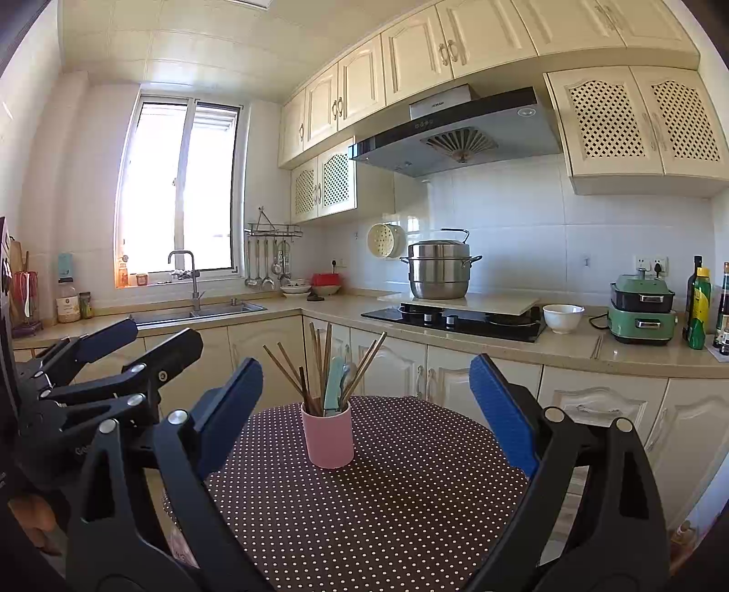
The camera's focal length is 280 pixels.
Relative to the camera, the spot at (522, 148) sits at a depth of 99.3 cm.
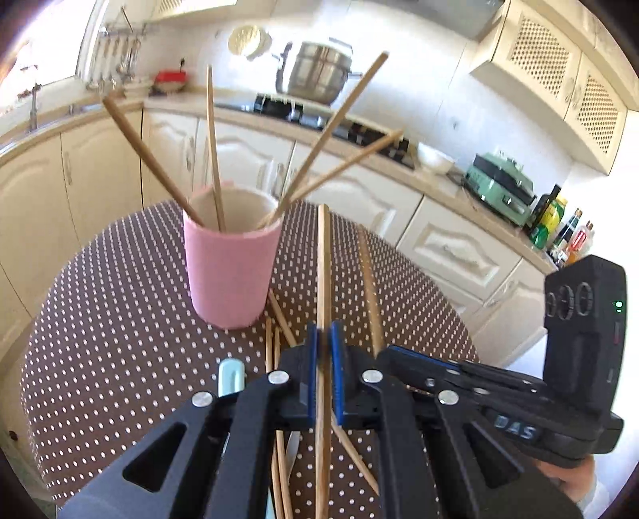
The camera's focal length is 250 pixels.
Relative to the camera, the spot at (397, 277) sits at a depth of 35.9 cm.
